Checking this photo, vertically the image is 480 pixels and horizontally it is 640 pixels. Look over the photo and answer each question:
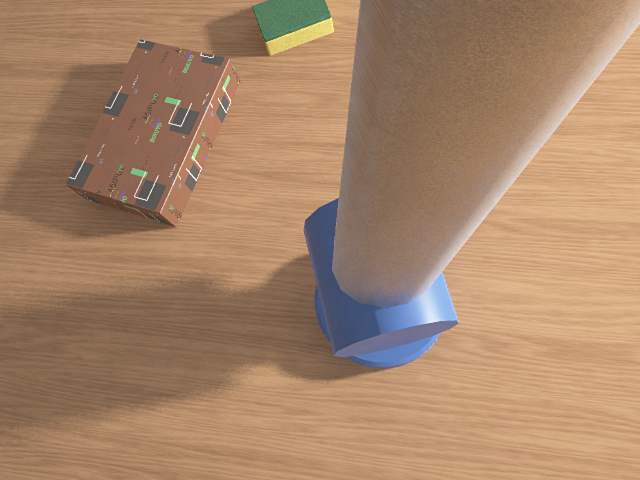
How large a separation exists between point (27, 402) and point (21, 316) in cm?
10.3

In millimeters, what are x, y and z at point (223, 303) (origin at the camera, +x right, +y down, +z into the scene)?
(-111, 73, 602)

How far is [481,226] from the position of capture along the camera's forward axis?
590 mm

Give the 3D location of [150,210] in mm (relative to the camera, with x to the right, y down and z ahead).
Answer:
(-194, -34, 599)

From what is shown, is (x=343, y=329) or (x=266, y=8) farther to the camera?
(x=266, y=8)

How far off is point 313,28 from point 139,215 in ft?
1.074

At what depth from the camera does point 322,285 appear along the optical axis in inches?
17.01

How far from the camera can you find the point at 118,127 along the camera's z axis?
0.640m

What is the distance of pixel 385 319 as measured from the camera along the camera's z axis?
1.277ft

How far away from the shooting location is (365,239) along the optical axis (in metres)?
0.286

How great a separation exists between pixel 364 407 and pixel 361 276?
0.254m

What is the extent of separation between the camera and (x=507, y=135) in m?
0.167

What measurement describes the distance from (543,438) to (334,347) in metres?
0.251

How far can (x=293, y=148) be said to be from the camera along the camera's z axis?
653 millimetres

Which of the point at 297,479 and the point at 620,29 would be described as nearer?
the point at 620,29

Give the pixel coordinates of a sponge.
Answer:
[292,22]

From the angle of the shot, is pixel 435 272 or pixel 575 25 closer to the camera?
pixel 575 25

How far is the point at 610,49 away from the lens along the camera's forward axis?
0.462 feet
